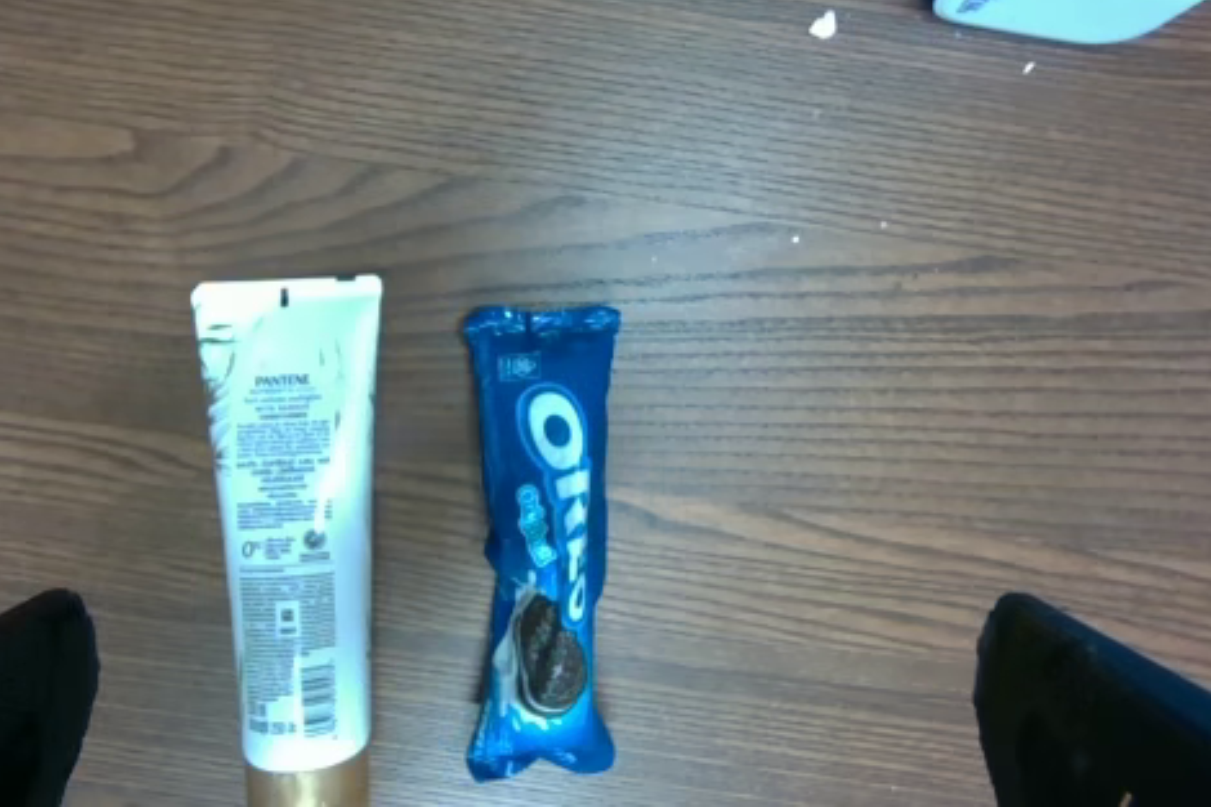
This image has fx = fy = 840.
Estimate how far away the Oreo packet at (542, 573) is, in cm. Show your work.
True size: about 17.5 cm
Edges: (542, 313), (542, 756)
Size in pixels = 756 - 313 = 443 px
Depth = focal length * true size / size in pixels = 840 * 17.5 / 443 = 33.2 cm
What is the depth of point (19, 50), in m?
0.341
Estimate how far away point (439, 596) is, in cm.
35.8
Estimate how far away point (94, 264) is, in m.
0.347
